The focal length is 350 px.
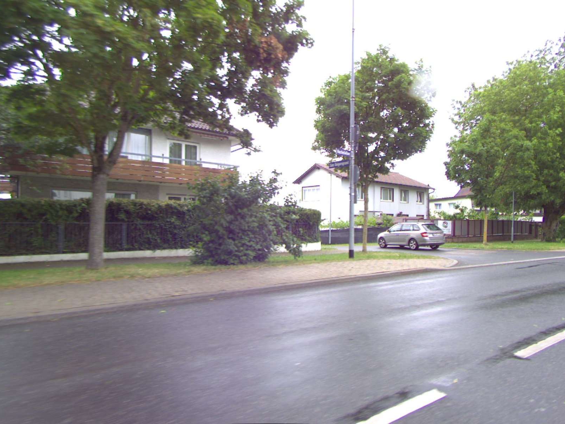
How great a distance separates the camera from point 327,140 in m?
14.6

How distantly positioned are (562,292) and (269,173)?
7718mm

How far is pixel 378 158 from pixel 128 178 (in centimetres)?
1148

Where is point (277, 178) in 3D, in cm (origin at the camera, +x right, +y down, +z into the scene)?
(-17, -97, 1063)

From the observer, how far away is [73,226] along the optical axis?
38.0ft

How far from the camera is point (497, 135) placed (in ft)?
80.3

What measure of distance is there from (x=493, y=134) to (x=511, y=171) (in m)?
5.08

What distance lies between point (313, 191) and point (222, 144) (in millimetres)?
20090

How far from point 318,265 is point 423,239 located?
11.4 metres

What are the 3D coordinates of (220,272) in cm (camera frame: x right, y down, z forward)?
(-132, 124, 738)

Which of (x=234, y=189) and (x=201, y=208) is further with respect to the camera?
(x=201, y=208)

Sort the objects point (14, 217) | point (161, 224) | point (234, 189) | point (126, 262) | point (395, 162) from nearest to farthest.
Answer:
point (234, 189), point (126, 262), point (14, 217), point (161, 224), point (395, 162)

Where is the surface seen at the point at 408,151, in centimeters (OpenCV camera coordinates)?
(509, -237, 1430)

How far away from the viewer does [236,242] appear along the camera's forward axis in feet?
31.4

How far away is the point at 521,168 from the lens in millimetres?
23174

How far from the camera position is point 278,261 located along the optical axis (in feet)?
30.5

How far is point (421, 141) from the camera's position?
13.5 meters

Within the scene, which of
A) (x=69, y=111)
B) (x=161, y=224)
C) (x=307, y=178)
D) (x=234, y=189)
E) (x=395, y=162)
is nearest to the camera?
(x=69, y=111)

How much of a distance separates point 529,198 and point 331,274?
25279mm

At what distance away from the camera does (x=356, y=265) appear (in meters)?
8.92

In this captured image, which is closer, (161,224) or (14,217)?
(14,217)

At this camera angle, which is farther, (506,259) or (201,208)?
(506,259)

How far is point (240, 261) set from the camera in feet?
31.9
